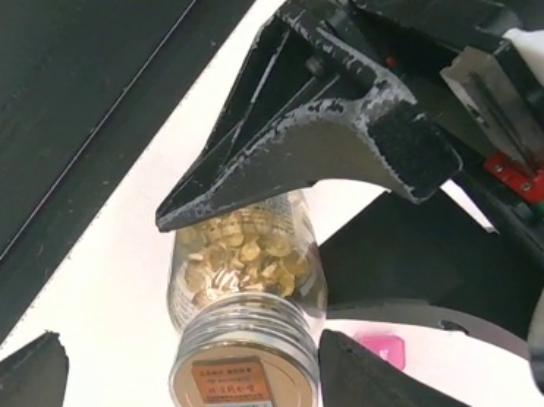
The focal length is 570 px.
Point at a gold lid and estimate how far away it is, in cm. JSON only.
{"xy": [239, 390], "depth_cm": 15.2}
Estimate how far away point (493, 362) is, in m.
0.508
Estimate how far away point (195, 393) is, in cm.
15.4
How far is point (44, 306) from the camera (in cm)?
42.1
